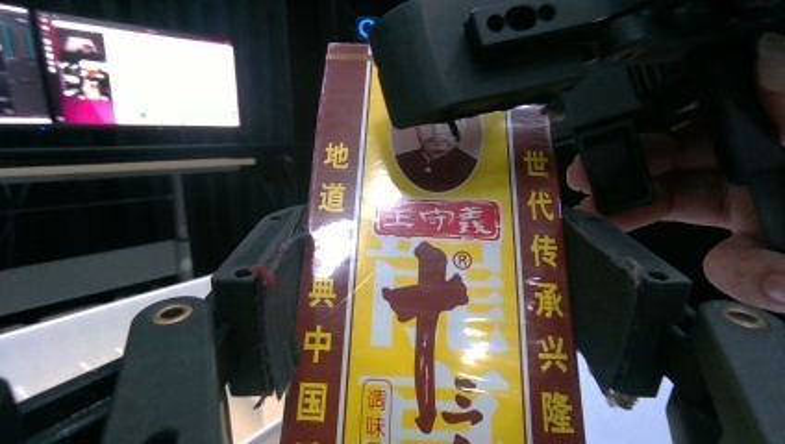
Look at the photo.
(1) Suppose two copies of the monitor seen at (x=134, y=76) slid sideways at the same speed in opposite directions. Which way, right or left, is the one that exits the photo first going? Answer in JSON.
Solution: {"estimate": "left"}
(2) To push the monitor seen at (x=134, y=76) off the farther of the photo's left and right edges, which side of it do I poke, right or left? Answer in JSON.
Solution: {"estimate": "left"}
